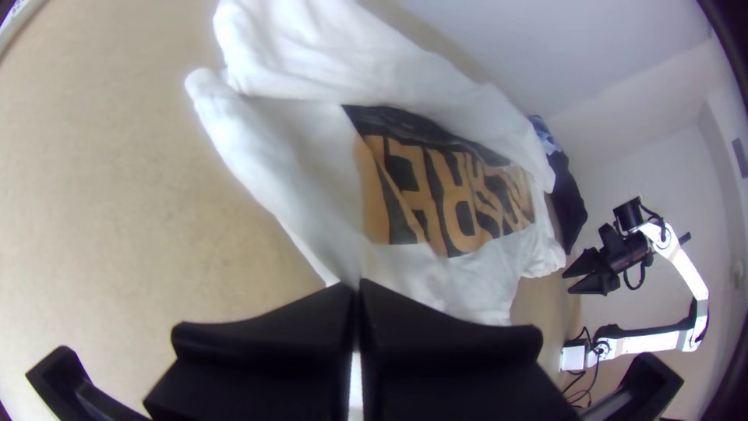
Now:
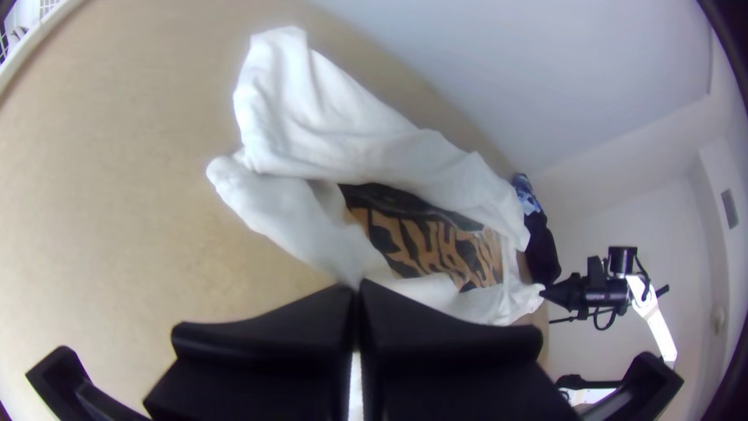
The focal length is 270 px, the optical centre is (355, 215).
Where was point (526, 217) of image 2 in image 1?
[548, 156]
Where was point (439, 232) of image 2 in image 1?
[467, 165]
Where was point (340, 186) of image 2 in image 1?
[347, 109]
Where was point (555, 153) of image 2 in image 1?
[566, 98]
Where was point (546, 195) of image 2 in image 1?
[563, 140]
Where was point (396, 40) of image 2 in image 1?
out of view
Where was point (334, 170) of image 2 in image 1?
[339, 87]
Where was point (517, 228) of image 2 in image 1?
[542, 167]
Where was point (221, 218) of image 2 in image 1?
[204, 153]
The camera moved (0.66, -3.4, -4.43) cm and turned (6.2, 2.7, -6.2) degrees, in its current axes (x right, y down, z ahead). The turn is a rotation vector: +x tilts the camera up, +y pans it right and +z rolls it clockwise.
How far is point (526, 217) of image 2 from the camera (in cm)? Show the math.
Match in image 1: (548, 156)
Lens distortion: too large to triangulate
Estimated depth ~ 54.6 cm
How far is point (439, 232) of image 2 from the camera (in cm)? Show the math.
Match in image 1: (467, 165)
Lens distortion: too large to triangulate
Estimated depth ~ 33.5 cm
